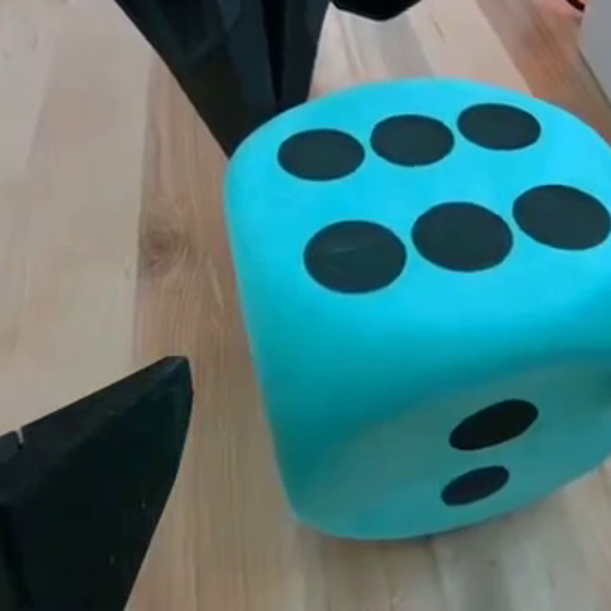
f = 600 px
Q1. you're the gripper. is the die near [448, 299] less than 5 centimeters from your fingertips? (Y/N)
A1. Y

